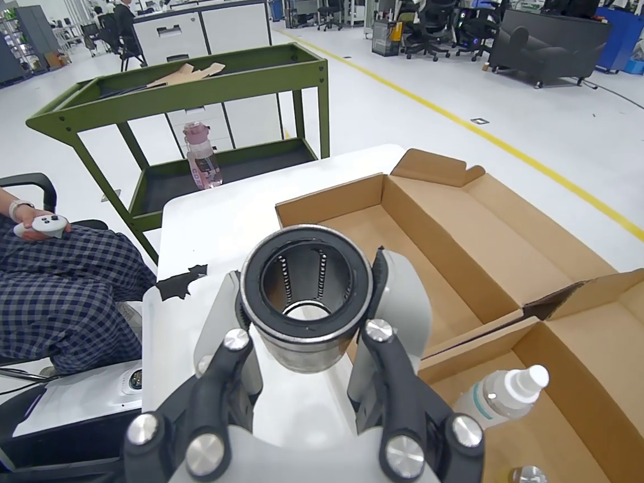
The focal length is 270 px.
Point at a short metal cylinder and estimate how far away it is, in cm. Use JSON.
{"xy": [528, 480], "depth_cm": 20.3}
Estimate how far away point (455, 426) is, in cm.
6.7
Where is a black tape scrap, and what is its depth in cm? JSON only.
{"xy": [184, 281], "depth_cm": 33.2}
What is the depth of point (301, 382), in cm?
33.1
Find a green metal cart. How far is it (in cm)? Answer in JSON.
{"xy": [182, 99], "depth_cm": 62.2}
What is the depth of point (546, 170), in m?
1.562
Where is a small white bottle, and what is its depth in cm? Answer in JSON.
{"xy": [499, 393], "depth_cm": 20.0}
